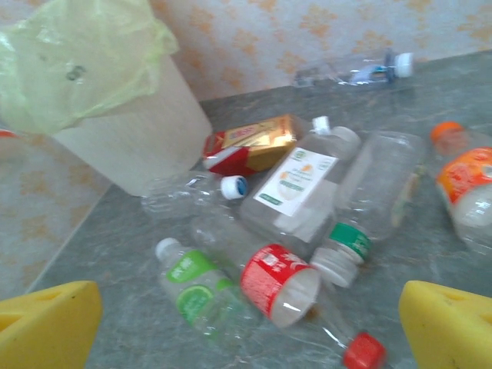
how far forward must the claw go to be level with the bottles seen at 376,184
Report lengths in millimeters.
187
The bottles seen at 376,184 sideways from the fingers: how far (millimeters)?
122 right
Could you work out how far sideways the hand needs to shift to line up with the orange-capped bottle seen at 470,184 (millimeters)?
180 right
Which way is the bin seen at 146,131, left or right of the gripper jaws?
left
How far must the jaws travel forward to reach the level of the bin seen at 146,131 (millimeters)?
383
